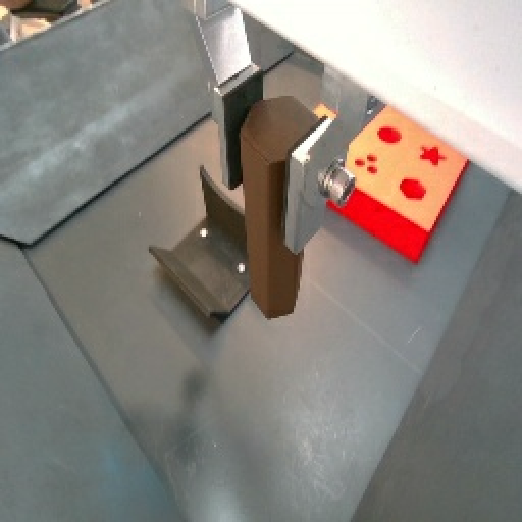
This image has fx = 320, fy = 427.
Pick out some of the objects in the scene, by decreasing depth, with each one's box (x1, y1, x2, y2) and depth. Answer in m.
- red shape sorter block: [328, 106, 467, 263]; 0.439 m
- black curved bracket: [149, 167, 249, 320]; 0.436 m

